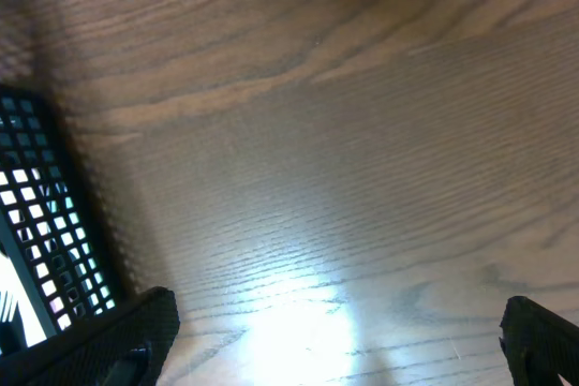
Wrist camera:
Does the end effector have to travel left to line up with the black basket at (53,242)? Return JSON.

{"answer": true}

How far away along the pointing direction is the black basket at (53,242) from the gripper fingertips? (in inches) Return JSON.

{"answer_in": 4.8}

